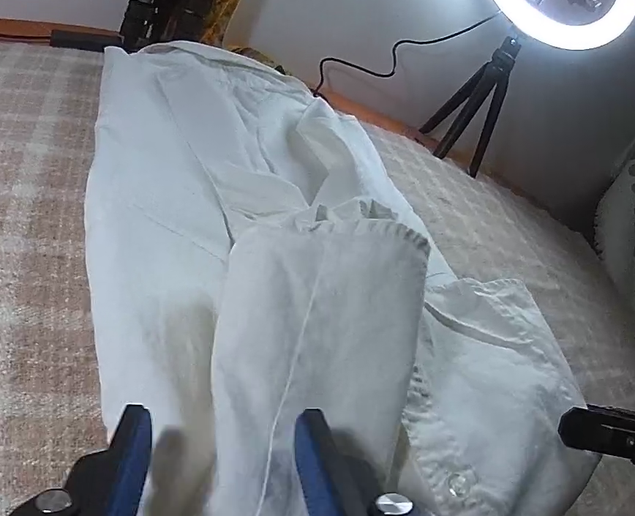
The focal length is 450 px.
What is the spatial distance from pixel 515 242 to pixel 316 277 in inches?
16.86

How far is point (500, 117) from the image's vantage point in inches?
27.09

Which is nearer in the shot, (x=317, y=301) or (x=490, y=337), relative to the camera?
(x=317, y=301)

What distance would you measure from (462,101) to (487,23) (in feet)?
0.40

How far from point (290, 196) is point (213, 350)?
0.367 feet

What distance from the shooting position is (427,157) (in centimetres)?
53.8

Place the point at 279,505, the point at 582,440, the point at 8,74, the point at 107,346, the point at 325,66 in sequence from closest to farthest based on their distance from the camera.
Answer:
1. the point at 279,505
2. the point at 107,346
3. the point at 582,440
4. the point at 8,74
5. the point at 325,66

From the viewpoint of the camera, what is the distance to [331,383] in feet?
0.46

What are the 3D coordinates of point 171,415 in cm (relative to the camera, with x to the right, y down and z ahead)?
(-4.5, 5.0, 13.0)

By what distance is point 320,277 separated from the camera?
151mm

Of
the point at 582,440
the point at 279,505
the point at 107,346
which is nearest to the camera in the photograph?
the point at 279,505

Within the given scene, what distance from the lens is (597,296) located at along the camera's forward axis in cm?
61.8

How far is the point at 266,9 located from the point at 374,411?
45.7 cm

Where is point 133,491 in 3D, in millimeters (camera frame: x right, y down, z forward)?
(-37, 49, 79)

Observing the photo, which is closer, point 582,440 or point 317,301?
point 317,301

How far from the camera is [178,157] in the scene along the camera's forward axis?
236mm

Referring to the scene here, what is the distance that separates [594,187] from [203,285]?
3.373 feet

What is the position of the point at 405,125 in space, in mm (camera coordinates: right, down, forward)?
(132, -189, 620)

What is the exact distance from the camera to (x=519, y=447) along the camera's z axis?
16.2 centimetres

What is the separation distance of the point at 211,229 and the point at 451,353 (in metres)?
0.12

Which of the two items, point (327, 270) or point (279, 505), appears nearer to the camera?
point (279, 505)

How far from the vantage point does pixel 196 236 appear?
0.20 metres

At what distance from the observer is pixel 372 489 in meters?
0.08
